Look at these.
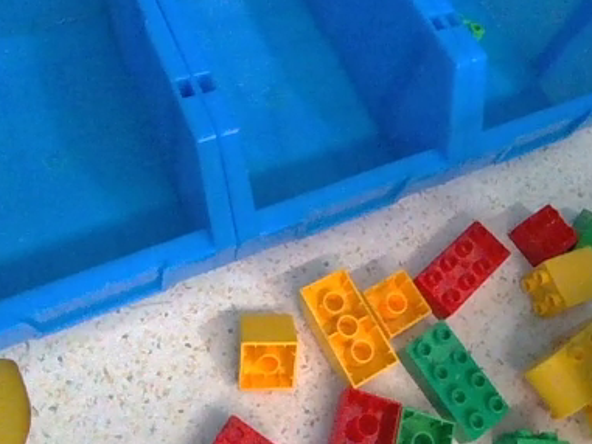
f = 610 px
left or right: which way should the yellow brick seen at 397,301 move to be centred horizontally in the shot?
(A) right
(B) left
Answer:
B
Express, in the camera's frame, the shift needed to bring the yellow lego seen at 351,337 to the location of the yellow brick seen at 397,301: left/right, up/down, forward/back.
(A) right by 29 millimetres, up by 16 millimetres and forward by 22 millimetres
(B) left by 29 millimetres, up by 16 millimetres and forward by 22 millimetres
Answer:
A
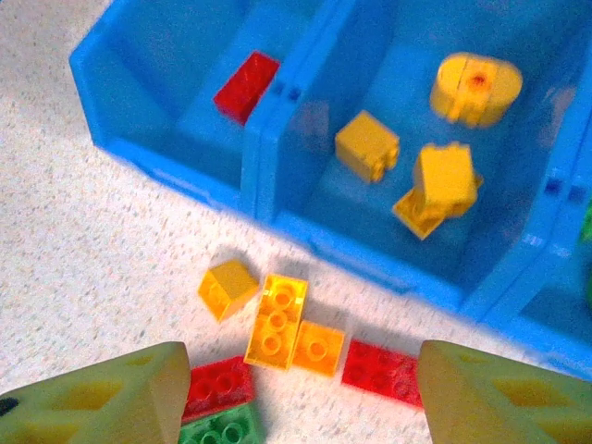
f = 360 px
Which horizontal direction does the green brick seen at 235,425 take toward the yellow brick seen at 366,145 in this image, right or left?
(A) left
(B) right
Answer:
B
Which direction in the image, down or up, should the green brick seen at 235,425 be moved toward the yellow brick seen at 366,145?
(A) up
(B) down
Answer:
A
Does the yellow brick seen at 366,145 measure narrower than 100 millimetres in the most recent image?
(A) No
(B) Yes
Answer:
B
